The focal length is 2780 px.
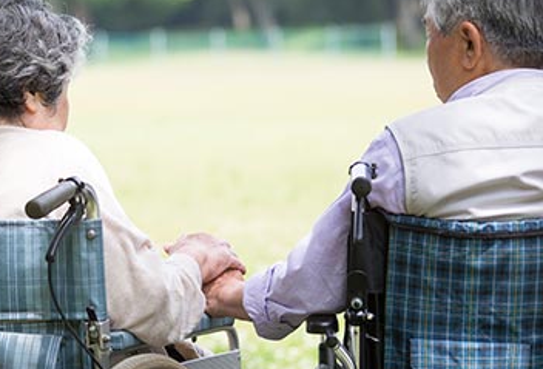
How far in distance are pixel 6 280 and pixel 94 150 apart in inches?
1048

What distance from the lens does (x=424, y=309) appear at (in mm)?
4259

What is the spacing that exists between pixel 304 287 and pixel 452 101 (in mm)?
389

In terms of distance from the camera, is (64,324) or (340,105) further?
(340,105)

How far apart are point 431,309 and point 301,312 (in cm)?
39

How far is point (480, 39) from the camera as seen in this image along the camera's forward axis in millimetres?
4479

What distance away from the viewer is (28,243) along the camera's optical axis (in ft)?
13.8

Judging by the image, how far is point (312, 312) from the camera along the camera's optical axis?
456 centimetres

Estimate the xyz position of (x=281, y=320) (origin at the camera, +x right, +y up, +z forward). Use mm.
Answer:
(17, -227, 4659)

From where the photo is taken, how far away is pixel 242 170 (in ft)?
84.4

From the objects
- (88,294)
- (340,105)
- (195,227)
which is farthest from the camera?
(340,105)

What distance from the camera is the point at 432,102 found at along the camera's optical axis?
139 feet

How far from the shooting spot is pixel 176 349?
5.00m

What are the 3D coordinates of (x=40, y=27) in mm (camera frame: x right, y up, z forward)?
(-381, 260, 4588)

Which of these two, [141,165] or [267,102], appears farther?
[267,102]

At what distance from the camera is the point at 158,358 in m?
4.30

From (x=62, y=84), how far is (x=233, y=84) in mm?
50837

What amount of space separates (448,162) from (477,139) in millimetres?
77

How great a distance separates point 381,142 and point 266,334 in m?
0.58

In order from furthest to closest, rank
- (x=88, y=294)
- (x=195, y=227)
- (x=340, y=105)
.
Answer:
(x=340, y=105)
(x=195, y=227)
(x=88, y=294)

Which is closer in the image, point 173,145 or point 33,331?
point 33,331

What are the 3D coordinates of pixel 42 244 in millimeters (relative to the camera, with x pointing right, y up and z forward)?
(-345, -91, 4189)

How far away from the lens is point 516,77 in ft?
14.7
